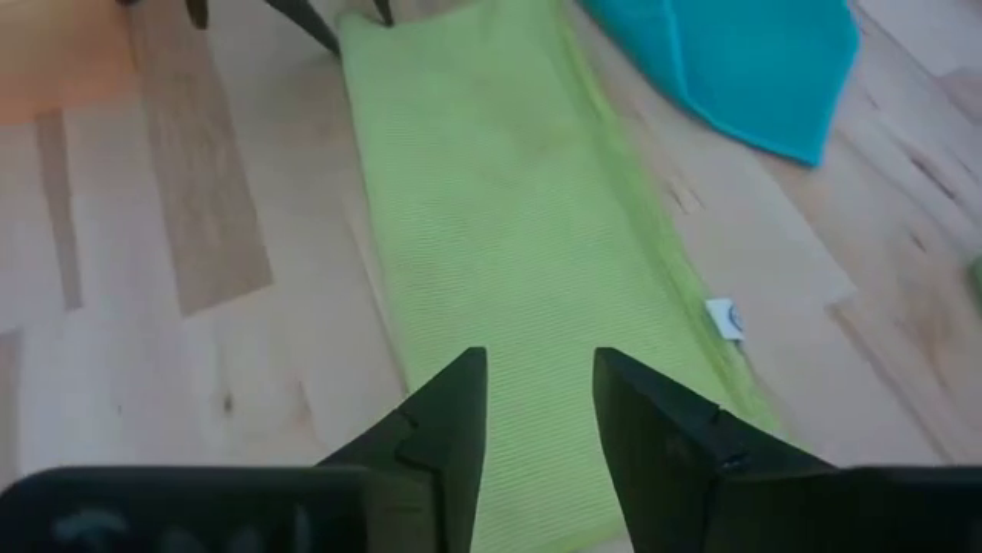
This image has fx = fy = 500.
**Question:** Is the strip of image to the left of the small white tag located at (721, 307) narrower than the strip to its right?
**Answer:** no

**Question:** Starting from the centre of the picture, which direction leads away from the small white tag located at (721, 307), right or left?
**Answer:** left

